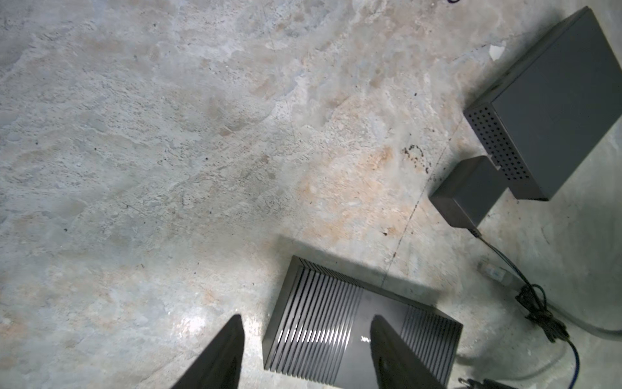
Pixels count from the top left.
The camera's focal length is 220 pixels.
range to the perforated black box at pixel x=541, y=118 from gripper tips:
0.260 m
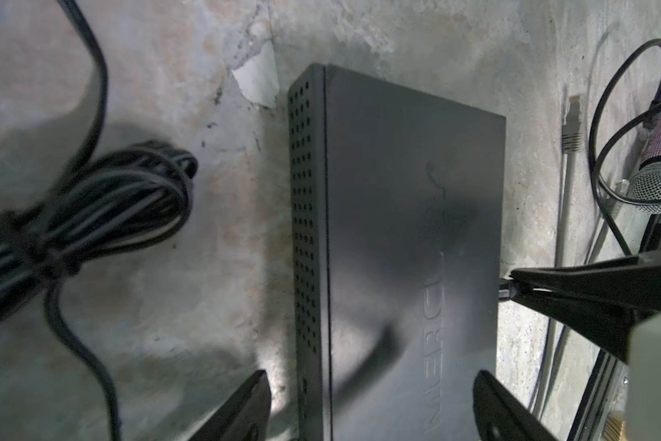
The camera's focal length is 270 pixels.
range to the microphone from gripper tips:
0.389 m
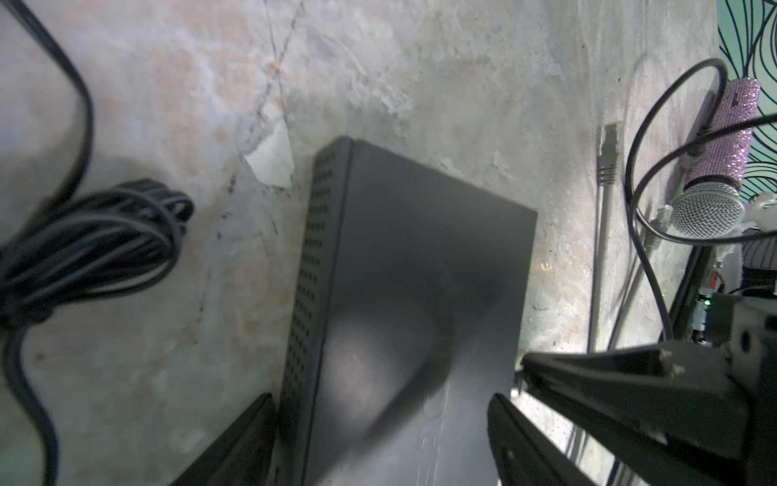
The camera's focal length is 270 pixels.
range to the microphone from gripper tips:
0.392 m
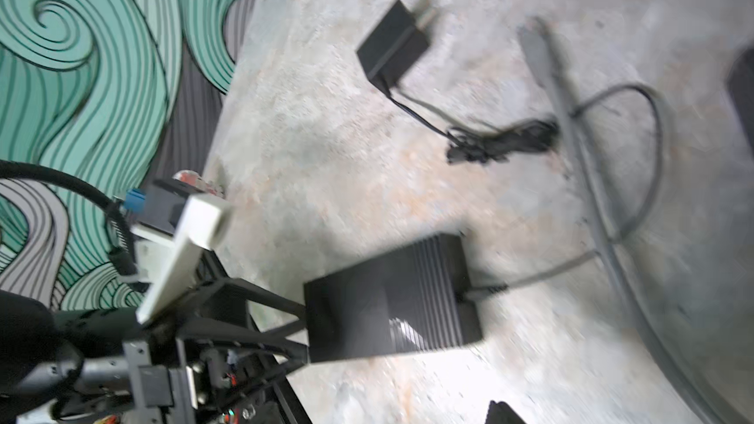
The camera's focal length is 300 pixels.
range to the small ribbed black box at pixel x=386, y=306 from gripper tips:
0.108 m
